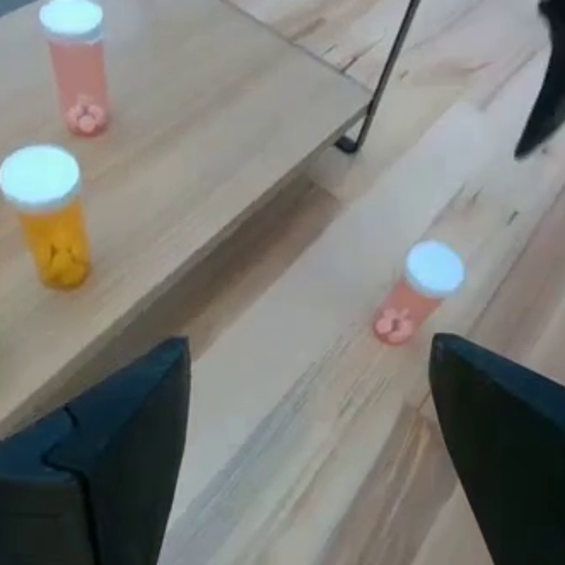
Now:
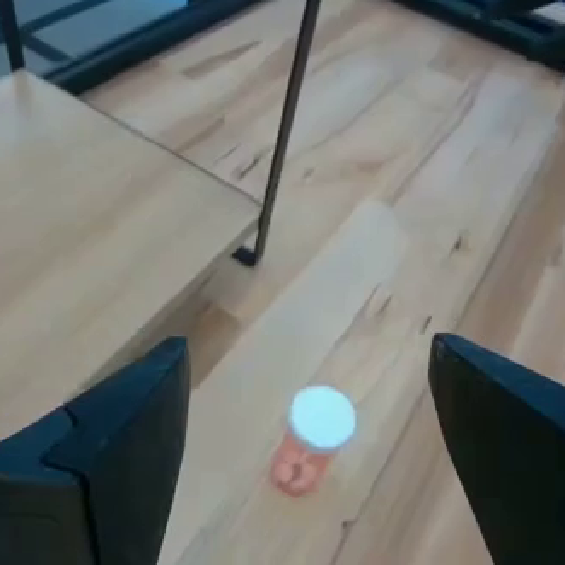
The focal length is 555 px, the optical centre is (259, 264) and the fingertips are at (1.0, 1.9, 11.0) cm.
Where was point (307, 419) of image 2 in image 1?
[421, 268]
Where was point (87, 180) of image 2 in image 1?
[213, 58]
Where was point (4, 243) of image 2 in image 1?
[143, 108]
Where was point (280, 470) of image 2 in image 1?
[381, 324]
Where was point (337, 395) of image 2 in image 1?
[447, 251]
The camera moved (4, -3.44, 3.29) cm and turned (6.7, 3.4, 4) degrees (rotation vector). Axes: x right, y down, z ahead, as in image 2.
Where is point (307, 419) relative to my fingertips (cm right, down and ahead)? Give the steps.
Match in image 1: (421, 268)
Lens distortion: small
Without the rotation = (421, 268) rotated by (-6.7, -3.4, -4) degrees = (389, 323)
Shift in y = 323 − 419 = -96 px
Pixels from centre = 323 − 264 = 59 px
Depth = (focal length × move down − pixels from centre × move ahead) / shift = (555 × (-3.44) − 59 × 3.29) / (-96) = (-1909.2 − 194.11) / (-96) = -2103.31 / (-96) = 21.9 cm
Right of the camera = (x − centre x) × depth / focal length = (307 − 259) × 21.9 / 555 = 1.9 cm
Down from the camera = (y − centre y) × depth / focal length = (419 − 264) × 21.9 / 555 = 6.1 cm
From the fingertips = (right, down, depth) − fingertips = (1.9, 6.1, 21.9) − (1.0, 1.9, 11.0) = (0.9, 4.2, 10.9) cm
Between the fingers? no
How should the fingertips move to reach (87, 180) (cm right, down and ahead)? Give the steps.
Match in image 1: (213, 58)
Lens distortion: small
Without the rotation = (213, 58) rotated by (-6.7, -3.4, -4) degrees = (170, 133)
Shift in x = 170 − 87 = 83 px
Pixels from centre = 170 − 259 = -89 px
Depth = (focal length × move right − pixels from centre × move ahead) / shift = (555 × 4 − (-89) × 3.29) / 83 = (2220 − (-292.81)) / 83 = 2512.81 / 83 = 30.3 cm
Right of the camera = (x − centre x) × depth / focal length = (87 − 259) × 30.3 / 555 = -9.4 cm
Down from the camera = (y − centre y) × depth / focal length = (180 − 264) × 30.3 / 555 = -4.6 cm
From the fingertips = (right, down, depth) − fingertips = (-9.4, -4.6, 30.3) − (1.0, 1.9, 11.0) = (-10.4, -6.5, 19.3) cm
Between the fingers? no
